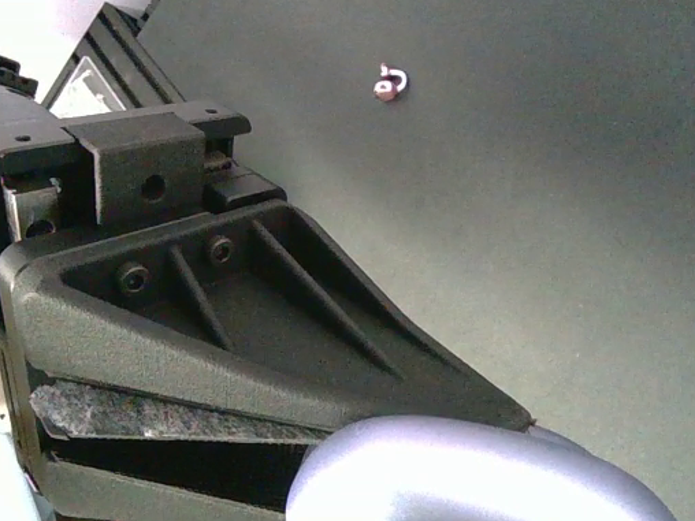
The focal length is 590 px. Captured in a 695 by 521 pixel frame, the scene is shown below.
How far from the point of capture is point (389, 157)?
46.3cm

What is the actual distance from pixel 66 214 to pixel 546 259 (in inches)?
13.18

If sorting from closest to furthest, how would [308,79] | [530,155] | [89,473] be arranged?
1. [89,473]
2. [530,155]
3. [308,79]

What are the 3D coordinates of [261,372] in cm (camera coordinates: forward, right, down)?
(10.8, -1.6, 2.0)

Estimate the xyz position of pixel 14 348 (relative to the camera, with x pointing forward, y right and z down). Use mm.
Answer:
(118, -69, 18)

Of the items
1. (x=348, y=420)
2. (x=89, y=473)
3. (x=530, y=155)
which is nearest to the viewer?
(x=348, y=420)

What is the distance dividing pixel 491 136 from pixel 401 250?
0.104 metres

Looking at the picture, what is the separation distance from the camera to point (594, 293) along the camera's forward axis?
0.384m

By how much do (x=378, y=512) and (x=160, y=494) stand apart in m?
0.061

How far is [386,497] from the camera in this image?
8.8 cm

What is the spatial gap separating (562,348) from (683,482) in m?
0.097

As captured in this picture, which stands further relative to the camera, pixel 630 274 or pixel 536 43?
pixel 536 43

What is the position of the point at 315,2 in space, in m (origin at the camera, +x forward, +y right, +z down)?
(0.513, -0.028, -0.226)

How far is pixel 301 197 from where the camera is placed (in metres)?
0.498

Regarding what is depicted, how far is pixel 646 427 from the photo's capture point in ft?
1.191

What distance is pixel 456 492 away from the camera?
87 mm

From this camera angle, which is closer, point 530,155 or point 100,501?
point 100,501

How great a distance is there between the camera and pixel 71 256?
113 millimetres

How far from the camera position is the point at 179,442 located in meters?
0.133

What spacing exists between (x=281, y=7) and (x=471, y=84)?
0.203 metres

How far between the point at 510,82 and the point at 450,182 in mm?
80

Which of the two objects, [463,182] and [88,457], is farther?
[463,182]

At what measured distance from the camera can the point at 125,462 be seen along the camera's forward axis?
0.419 ft
